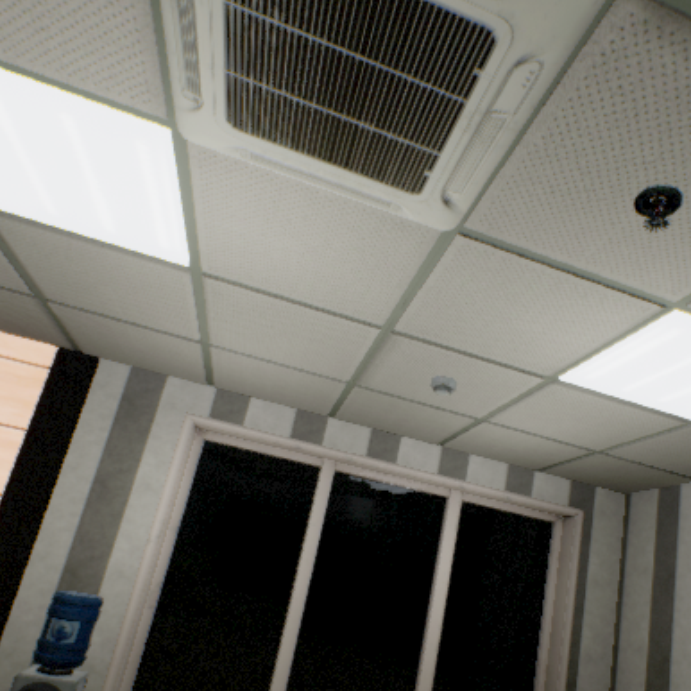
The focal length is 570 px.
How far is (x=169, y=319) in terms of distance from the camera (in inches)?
146

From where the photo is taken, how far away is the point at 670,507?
4550 mm

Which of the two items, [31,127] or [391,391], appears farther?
[391,391]

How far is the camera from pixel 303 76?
1717 millimetres

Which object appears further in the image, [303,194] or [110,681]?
[110,681]

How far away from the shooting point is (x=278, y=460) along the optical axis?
4.94m

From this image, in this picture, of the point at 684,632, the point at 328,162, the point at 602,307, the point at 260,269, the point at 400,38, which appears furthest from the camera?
the point at 684,632

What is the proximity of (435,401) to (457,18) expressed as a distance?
2.82m

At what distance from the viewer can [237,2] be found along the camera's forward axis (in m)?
1.58

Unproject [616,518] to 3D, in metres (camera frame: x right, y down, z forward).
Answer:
(2.63, 1.68, 5.10)

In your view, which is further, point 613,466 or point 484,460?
point 484,460

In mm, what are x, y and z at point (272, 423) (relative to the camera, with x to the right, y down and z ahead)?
(-592, 687, 4862)

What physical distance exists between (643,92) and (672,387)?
195cm

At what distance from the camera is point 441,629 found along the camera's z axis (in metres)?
4.58

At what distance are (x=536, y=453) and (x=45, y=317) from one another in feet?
12.4

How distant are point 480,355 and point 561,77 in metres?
1.75

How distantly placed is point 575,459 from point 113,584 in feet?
12.3

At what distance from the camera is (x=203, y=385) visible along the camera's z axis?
4875mm

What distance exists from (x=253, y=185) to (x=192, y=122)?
1.11ft

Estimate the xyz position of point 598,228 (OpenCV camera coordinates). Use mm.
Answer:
(893, -398, 2010)

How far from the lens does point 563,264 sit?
7.42 feet

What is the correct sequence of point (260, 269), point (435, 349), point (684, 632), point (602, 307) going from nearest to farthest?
point (602, 307) → point (260, 269) → point (435, 349) → point (684, 632)

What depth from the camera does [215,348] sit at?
4002mm
